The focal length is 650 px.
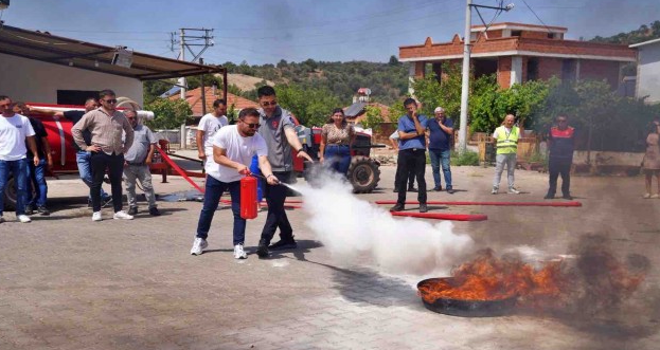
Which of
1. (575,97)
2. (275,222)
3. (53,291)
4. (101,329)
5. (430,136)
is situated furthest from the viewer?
(430,136)

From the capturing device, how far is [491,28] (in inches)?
1056

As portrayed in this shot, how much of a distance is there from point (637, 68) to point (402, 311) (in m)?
3.62

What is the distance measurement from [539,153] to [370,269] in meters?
12.2

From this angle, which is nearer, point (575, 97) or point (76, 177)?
point (575, 97)

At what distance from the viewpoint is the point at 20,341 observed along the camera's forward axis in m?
4.78

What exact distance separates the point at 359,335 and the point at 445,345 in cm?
66

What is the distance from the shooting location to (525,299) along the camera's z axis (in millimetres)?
5465

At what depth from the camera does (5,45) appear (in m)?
17.8

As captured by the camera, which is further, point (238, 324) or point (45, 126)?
point (45, 126)

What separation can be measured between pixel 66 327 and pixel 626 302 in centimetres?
466

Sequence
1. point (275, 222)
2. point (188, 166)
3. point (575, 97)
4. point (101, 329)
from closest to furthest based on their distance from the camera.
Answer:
point (101, 329), point (275, 222), point (575, 97), point (188, 166)

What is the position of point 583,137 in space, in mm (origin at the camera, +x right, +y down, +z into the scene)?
(4554, -667, 11572)

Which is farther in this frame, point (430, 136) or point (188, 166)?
point (188, 166)

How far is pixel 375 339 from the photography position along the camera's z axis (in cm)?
488

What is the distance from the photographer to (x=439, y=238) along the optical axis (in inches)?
289

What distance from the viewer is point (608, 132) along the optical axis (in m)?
10.0

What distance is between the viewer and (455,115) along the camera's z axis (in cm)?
3501

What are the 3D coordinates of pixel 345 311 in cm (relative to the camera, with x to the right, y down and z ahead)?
(14, 119, 561)

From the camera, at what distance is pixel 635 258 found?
6.23m

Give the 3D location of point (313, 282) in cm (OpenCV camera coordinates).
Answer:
(-17, 110, 657)

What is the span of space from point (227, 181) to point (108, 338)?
297 cm

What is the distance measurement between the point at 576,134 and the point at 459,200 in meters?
2.65
